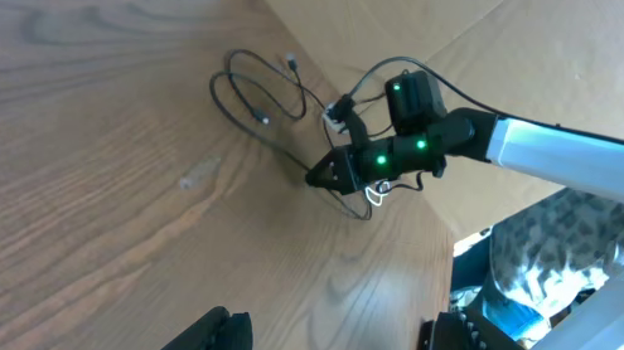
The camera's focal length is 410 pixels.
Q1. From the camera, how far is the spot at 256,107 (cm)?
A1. The camera is separated from the spot at 256,107 by 67.8 centimeters.

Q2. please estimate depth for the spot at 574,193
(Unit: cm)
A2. Looking through the camera, the spot at 574,193 is about 116.0 centimeters away.

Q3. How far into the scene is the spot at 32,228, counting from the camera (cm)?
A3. The range from the camera to the spot at 32,228 is 35.4 centimeters.

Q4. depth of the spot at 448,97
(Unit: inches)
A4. The spot at 448,97 sits 34.0 inches from the camera.

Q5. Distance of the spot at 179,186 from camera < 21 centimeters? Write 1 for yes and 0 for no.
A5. 0

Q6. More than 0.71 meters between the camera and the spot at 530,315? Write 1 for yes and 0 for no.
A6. 1

